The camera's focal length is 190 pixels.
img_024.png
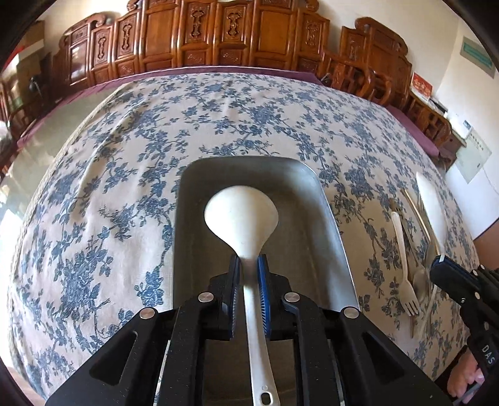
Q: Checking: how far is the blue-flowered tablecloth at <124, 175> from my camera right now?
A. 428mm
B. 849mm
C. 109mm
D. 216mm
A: D
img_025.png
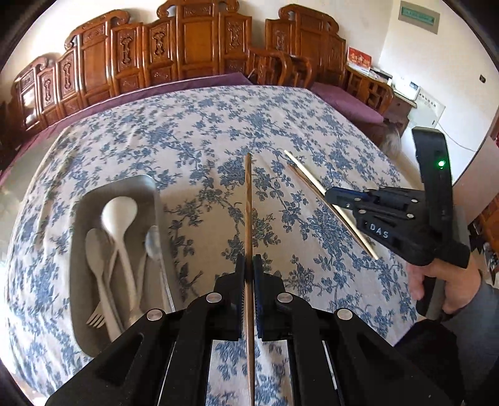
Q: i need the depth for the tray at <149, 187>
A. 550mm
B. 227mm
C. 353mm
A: B
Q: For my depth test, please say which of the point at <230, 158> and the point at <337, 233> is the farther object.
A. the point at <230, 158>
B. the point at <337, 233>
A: A
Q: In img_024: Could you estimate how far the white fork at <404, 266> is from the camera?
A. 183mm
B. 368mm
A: A
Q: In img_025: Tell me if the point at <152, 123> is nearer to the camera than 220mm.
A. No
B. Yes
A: A
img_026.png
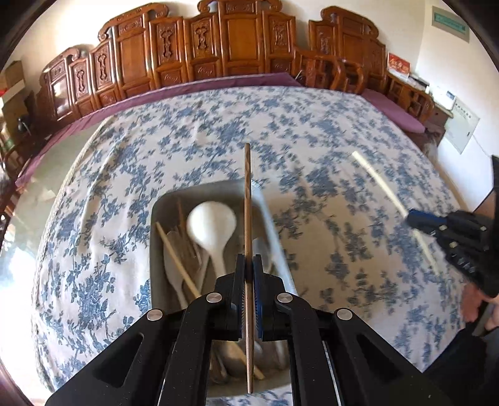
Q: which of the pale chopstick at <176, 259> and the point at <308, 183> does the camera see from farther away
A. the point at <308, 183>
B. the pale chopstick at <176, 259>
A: A
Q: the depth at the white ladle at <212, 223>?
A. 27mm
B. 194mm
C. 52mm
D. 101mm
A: B
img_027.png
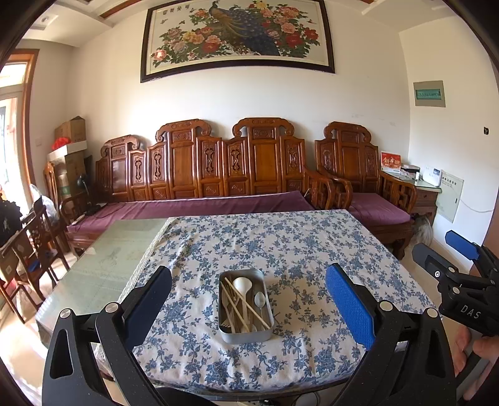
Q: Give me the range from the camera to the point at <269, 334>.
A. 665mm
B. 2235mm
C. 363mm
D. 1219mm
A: C
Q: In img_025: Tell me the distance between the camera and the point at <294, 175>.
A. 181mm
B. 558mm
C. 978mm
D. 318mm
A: D
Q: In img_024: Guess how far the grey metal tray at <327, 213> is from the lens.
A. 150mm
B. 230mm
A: A
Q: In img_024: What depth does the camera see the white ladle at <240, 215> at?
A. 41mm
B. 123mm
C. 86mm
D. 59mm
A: B
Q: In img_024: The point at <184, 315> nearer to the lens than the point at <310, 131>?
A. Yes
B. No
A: A
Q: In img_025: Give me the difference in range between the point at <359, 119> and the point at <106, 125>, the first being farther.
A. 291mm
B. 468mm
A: B
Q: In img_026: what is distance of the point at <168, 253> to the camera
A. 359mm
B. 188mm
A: B
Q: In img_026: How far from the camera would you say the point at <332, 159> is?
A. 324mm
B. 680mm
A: A
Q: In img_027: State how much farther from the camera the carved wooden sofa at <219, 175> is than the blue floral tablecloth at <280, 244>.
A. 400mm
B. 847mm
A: B
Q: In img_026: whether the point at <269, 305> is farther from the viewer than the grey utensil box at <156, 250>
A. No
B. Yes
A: A
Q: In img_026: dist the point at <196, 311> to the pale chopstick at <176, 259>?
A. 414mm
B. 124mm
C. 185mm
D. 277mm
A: B
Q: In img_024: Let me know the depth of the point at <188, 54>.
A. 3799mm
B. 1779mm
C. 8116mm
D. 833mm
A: D
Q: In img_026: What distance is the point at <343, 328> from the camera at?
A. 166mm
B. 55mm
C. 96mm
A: B
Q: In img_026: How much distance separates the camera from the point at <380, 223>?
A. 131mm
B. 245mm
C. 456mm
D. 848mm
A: B
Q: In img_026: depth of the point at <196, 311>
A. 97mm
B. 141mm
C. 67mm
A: C
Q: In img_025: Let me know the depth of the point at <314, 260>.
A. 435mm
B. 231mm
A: B
